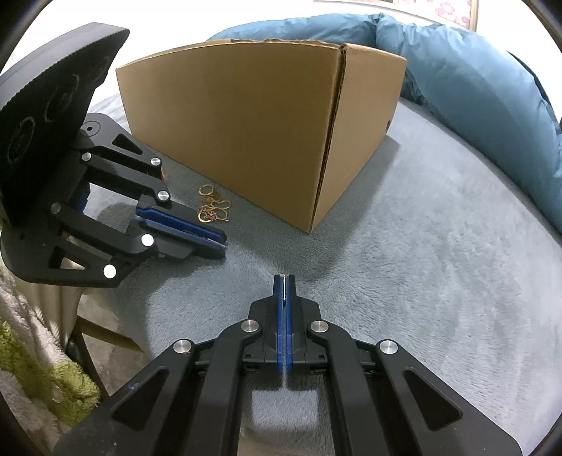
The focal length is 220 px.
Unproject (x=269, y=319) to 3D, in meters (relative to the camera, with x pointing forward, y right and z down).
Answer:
(0.087, -0.005, 0.039)

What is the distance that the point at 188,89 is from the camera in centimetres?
11.4

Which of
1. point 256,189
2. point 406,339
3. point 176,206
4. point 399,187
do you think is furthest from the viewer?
point 399,187

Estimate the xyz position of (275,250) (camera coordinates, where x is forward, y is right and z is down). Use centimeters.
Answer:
(13.5, -0.4, 1.4)

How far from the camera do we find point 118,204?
0.160 metres

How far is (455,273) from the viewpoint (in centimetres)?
12.4

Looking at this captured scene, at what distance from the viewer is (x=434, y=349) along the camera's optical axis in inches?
3.59

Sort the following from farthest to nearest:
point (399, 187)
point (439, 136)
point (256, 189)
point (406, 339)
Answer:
1. point (439, 136)
2. point (399, 187)
3. point (256, 189)
4. point (406, 339)

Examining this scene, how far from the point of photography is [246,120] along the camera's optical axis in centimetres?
10.7

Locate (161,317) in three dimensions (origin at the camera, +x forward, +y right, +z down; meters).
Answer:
(0.106, -0.070, 0.051)

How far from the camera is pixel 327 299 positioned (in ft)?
0.379

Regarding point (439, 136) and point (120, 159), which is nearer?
point (120, 159)

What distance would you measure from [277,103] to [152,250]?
97 mm

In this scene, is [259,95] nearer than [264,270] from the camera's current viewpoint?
Yes

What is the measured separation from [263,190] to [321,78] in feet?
0.276

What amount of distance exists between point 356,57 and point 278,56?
1.27 inches

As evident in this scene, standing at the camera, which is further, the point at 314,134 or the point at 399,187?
the point at 399,187

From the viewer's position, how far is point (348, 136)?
0.109 m

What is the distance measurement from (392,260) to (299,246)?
6.4 centimetres

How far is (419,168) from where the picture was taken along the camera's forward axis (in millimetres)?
205

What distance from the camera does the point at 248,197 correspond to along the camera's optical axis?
0.159 metres

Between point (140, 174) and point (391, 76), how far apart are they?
195 millimetres
